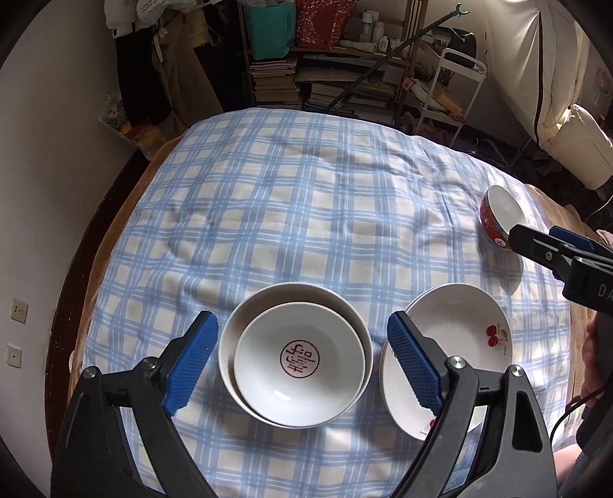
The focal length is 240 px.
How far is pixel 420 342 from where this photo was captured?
81 mm

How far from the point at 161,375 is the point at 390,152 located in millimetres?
424

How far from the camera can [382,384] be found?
19.4 centimetres

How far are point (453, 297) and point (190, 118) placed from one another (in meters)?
1.111

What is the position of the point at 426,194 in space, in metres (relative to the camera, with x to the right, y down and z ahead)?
(0.196, -0.089, 0.335)

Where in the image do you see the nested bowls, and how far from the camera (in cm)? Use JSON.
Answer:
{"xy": [295, 360], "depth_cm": 22.4}

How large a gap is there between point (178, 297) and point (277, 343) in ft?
0.441

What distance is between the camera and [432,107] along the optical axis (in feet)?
2.181

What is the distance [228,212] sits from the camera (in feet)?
1.008

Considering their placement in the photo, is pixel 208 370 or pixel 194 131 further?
pixel 194 131

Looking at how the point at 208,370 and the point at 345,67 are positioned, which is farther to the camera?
the point at 345,67

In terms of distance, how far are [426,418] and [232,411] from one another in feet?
0.714

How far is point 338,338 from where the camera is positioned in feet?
0.689

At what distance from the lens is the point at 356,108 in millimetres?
920

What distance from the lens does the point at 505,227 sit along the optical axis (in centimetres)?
30.8

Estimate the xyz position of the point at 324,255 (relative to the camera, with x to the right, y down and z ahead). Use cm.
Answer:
(2.5, 0.7, 27.7)

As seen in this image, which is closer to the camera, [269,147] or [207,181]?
[207,181]

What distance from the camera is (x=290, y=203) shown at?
312mm
